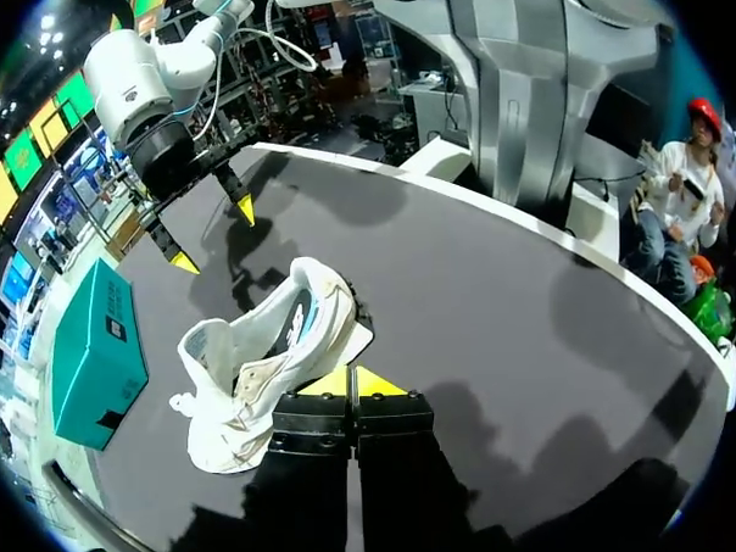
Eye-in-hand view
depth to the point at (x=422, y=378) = 26.2 centimetres.
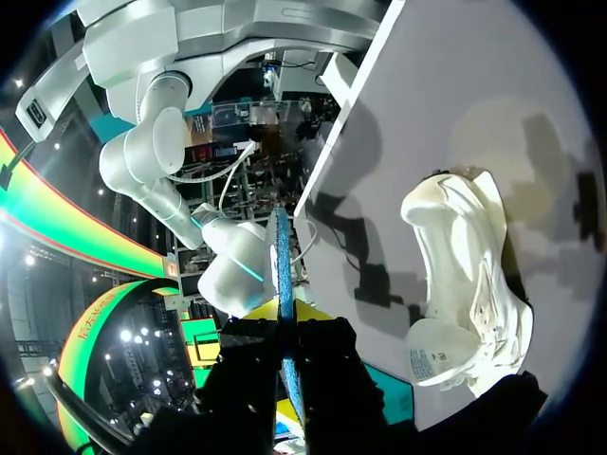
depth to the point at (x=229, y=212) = 229.8 centimetres.
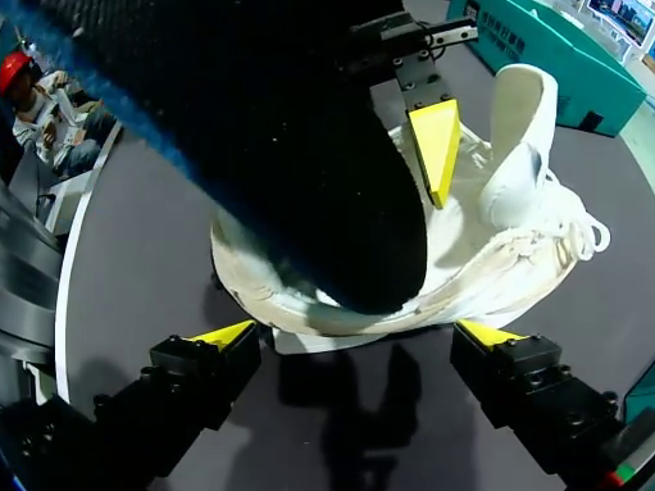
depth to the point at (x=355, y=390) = 17.2 centimetres.
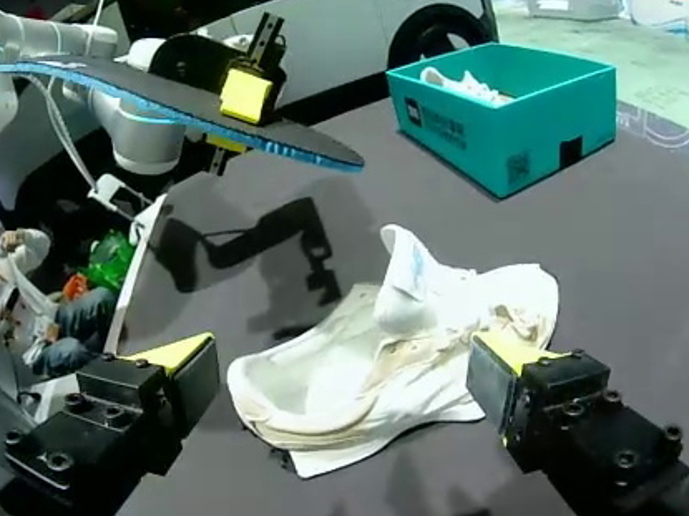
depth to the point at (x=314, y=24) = 208.8 centimetres.
